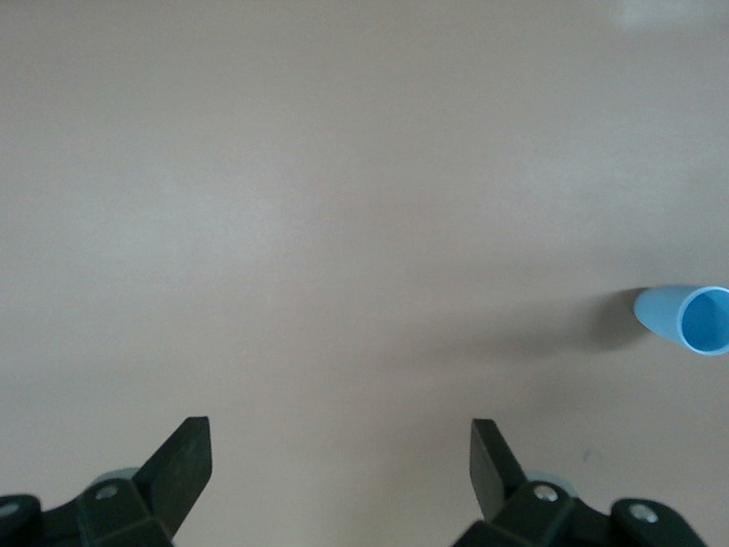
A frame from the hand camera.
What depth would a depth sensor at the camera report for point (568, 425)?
60.7 cm.
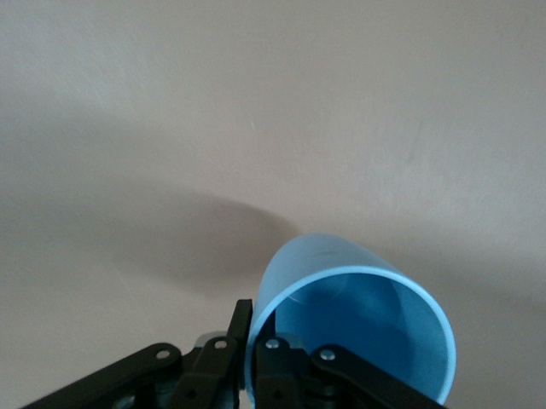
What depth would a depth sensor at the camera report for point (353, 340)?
18.0 cm.
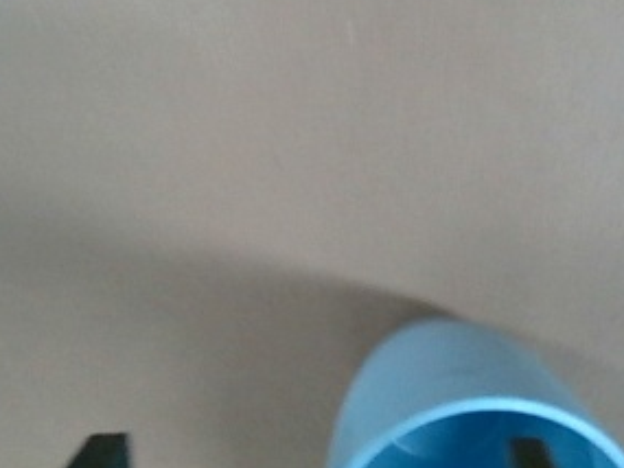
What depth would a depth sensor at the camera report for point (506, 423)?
27.8 cm.
